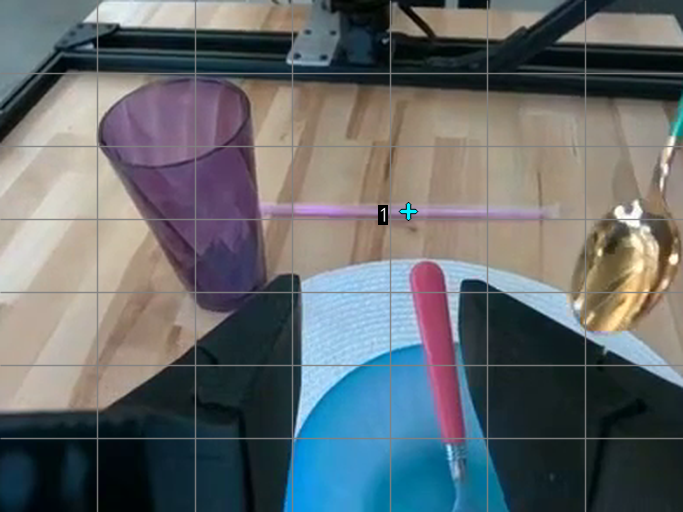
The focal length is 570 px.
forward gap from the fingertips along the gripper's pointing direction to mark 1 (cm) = 35.3
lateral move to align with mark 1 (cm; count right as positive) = +5.2
